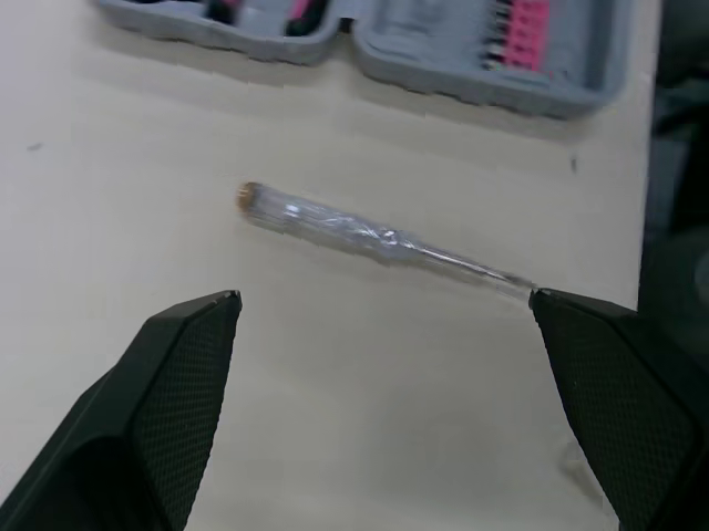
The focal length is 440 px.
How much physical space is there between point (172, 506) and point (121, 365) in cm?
2.3

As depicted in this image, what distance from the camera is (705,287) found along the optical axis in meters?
0.17

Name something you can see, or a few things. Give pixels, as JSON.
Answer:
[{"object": "clear screwdriver", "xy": [366, 233]}]

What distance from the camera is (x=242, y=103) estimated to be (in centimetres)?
19.0

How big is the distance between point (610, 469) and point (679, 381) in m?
0.02

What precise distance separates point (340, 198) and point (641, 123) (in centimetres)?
13.5

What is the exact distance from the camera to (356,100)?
7.49 inches

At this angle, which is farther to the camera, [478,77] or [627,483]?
[478,77]

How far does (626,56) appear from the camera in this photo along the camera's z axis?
0.19 m

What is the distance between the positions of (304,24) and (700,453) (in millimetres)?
197

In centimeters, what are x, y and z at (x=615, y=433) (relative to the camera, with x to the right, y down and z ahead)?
(4.3, 2.7, 7.0)

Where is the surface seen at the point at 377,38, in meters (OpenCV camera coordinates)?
(0.010, -0.096, 0.182)

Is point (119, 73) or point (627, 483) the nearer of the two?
point (627, 483)

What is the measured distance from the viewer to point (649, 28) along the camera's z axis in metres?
0.20

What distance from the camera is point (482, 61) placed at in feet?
0.61

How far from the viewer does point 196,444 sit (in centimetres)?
7.4

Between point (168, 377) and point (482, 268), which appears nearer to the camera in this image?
point (168, 377)

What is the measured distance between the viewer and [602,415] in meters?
0.07
